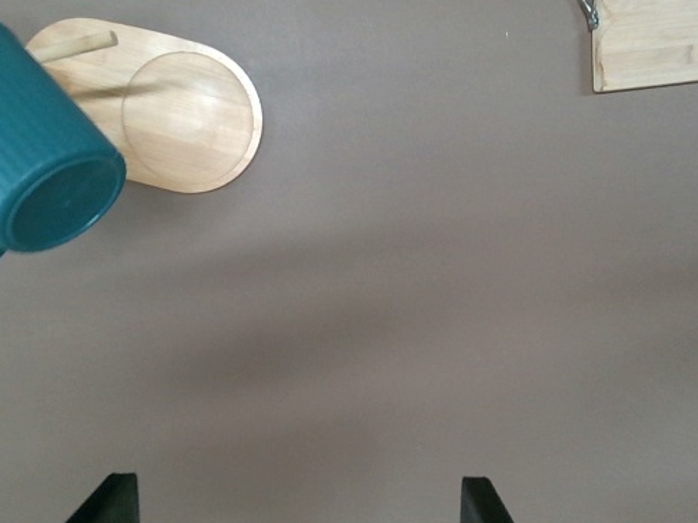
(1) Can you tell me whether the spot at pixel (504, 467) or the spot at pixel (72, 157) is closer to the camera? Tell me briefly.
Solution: The spot at pixel (72, 157) is the nearer one.
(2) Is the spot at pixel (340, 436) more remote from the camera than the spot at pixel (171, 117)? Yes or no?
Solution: Yes
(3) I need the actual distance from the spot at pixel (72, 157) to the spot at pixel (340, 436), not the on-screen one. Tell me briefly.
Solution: It comes to 436 millimetres.
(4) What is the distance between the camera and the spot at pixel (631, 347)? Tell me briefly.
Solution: It's about 638 millimetres away.
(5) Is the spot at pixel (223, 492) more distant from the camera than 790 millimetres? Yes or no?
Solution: No
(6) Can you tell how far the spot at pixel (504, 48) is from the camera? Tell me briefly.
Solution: Depth: 546 millimetres.
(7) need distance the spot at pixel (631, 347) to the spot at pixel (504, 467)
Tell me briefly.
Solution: ~204 millimetres
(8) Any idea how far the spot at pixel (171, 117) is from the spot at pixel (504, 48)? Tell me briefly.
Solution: Around 329 millimetres, point to point.
